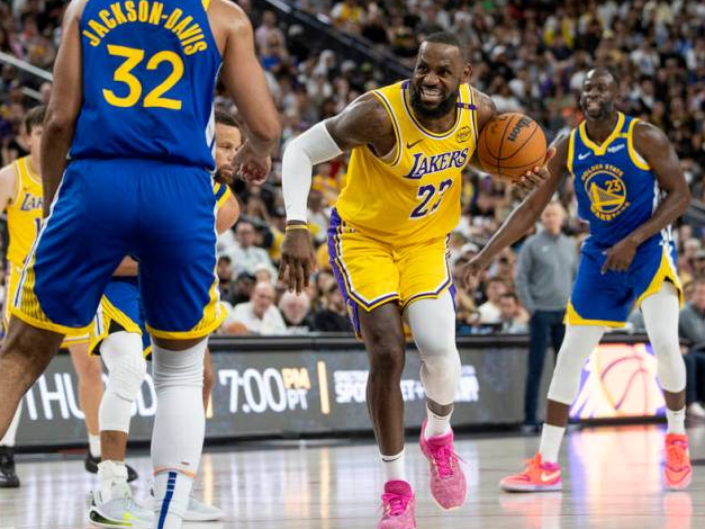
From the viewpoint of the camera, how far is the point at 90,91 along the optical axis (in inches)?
199

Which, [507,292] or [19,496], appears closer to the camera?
[19,496]

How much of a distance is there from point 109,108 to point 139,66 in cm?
17

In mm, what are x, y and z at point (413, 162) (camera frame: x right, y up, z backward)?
(267, 448, -6966)

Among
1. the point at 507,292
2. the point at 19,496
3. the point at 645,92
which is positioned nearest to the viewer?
the point at 19,496

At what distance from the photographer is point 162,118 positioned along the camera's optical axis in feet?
16.4

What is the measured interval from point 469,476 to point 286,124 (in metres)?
11.3

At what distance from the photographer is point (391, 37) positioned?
25193 mm

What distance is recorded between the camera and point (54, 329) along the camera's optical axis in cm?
503

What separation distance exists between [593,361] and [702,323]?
6.08 feet

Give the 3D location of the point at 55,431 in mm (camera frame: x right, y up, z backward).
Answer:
(-2391, -1345, -12717)

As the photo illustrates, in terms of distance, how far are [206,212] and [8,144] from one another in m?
12.8

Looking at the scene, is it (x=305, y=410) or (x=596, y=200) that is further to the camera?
(x=305, y=410)

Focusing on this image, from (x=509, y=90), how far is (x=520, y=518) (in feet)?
59.0

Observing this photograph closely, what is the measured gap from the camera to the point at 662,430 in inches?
612

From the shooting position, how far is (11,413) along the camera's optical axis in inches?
196

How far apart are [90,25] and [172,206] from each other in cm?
64

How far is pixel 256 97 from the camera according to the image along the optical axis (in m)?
5.20

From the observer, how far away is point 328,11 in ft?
82.8

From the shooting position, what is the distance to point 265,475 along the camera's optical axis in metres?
10.2

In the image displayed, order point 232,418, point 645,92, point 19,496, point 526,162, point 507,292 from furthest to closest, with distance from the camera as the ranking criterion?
point 645,92 > point 507,292 > point 232,418 > point 19,496 > point 526,162

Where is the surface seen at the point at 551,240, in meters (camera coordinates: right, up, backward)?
(1.99, 0.24, -15.87)

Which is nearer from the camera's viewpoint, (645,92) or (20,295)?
(20,295)
